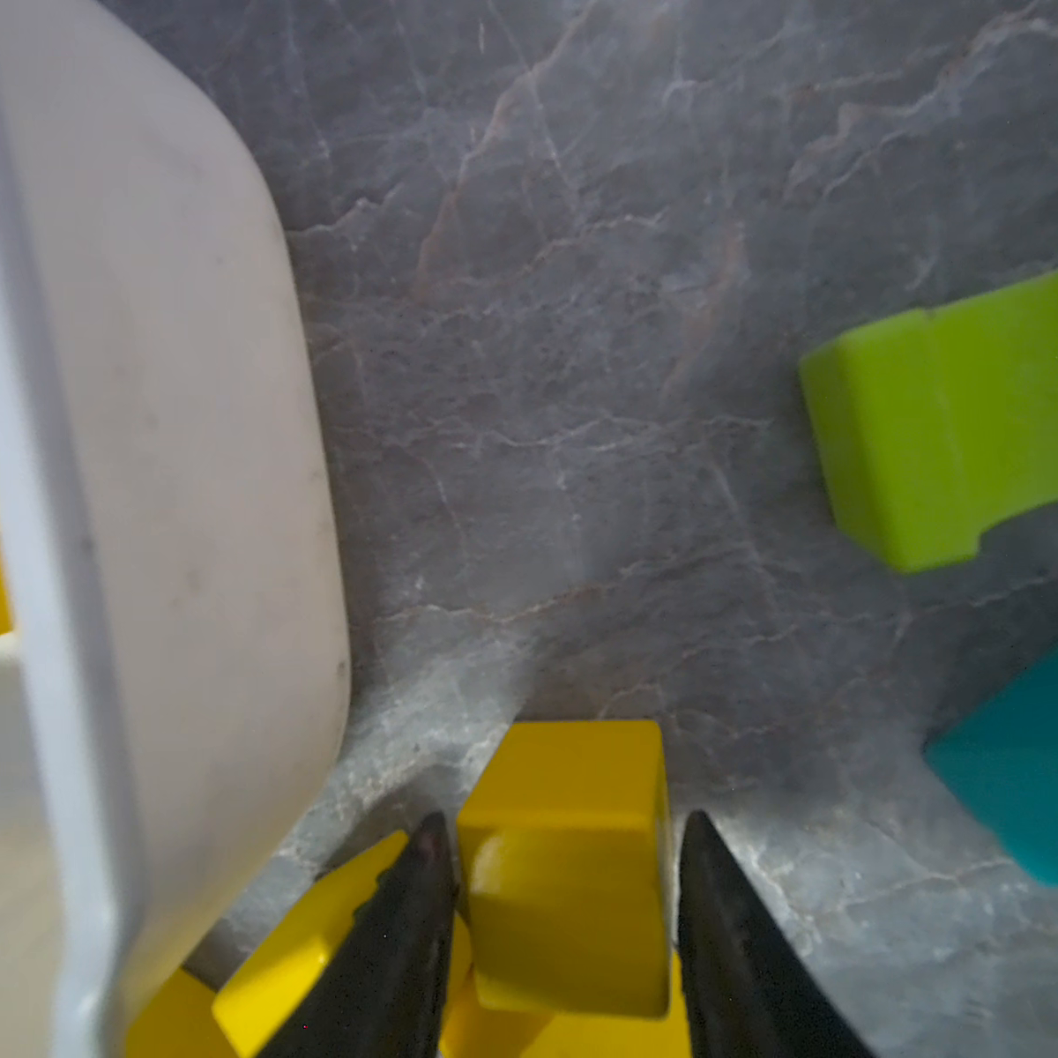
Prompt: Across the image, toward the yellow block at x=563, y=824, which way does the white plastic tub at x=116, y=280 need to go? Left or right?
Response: right

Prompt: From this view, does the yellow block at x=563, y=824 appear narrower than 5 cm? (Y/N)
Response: Y

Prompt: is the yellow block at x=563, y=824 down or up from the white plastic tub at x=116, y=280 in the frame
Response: down

